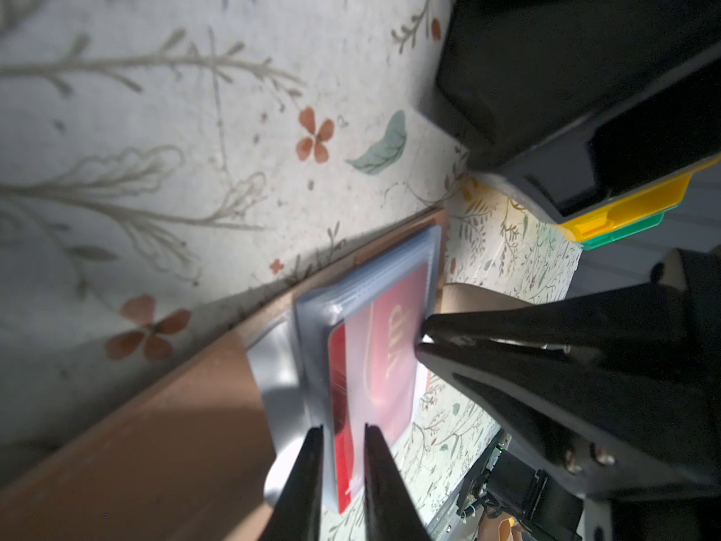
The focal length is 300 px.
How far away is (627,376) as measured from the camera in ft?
0.277

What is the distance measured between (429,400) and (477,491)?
0.349 meters

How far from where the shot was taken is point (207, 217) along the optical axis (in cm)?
6.0

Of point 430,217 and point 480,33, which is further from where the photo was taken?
point 430,217

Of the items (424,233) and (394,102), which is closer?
(394,102)

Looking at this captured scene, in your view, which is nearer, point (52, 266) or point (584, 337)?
point (52, 266)

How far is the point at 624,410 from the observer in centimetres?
8.1

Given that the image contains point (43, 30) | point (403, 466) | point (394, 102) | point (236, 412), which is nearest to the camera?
point (43, 30)

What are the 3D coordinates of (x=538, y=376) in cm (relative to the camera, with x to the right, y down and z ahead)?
(5.2, 2.9, 9.3)

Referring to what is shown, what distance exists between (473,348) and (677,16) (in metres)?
0.089

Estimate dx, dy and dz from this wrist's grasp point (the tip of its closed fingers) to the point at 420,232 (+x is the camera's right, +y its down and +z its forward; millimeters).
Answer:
(29, -64, 22)

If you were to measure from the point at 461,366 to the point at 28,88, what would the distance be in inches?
4.74

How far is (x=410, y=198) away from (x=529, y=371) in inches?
2.58

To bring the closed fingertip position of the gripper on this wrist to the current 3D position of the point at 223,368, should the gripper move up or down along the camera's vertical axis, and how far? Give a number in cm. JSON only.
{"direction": "up", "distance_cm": 3.0}

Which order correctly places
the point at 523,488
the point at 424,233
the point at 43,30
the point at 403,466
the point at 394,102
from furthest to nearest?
the point at 523,488
the point at 403,466
the point at 424,233
the point at 394,102
the point at 43,30

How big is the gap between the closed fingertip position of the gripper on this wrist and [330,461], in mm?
7

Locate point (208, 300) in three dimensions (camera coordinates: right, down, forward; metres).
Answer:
(-0.034, 0.006, 0.066)

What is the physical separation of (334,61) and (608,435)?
109 millimetres

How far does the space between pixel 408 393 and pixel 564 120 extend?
0.350 ft

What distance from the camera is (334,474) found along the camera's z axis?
9.6 centimetres

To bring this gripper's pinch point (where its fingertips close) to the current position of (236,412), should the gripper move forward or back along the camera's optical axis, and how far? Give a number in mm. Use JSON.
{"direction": "back", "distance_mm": 23}

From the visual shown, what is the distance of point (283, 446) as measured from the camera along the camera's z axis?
0.088 m

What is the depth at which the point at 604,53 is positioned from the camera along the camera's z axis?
72 mm

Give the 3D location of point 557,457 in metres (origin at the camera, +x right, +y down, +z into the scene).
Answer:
(0.071, 0.064, 0.115)

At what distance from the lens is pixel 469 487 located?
1.395ft

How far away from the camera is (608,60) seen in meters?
0.072

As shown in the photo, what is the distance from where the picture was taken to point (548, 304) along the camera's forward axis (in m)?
0.113
